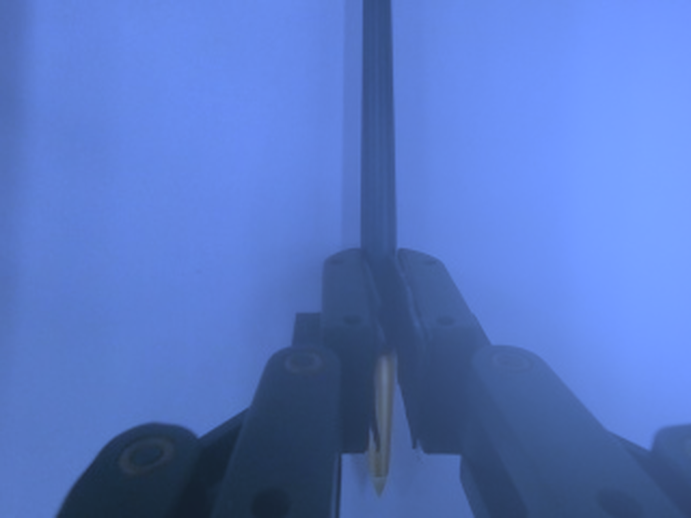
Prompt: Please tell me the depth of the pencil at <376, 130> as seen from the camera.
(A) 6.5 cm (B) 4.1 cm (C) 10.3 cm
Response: (C)

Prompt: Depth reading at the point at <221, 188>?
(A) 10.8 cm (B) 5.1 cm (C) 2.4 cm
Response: (A)

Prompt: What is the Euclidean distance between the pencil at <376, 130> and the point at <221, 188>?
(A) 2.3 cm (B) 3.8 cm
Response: (B)

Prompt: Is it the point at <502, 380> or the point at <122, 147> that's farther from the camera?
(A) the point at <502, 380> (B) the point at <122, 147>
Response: (B)

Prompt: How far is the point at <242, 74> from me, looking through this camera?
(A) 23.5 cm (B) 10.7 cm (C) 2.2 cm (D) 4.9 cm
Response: (B)

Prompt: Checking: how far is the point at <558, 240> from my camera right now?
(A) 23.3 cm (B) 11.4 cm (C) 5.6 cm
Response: (B)

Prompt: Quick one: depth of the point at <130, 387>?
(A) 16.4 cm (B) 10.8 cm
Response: (B)

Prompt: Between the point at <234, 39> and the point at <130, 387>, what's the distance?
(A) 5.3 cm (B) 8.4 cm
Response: (B)

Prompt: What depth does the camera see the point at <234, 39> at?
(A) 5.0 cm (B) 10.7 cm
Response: (B)

